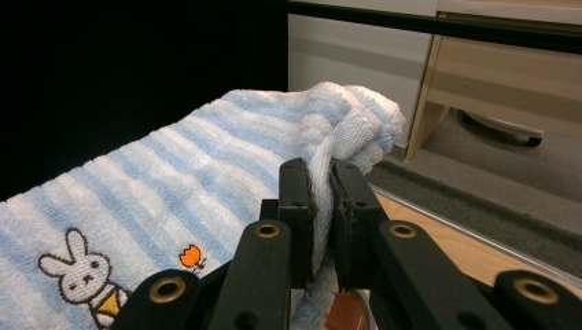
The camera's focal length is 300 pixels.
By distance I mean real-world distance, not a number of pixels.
how far point column 169, row 220 from point column 522, row 106
Answer: around 1.31 metres
I'm trying to tell which is farther from the camera, point column 466, row 149 or point column 169, row 220.
Answer: point column 466, row 149
depth from camera for point column 523, row 110
Answer: around 1.06 metres
hey which is further back, point column 106, row 189 or point column 567, row 110
Answer: point column 567, row 110
From the camera, how far is point column 58, row 239?
Answer: around 0.10 metres
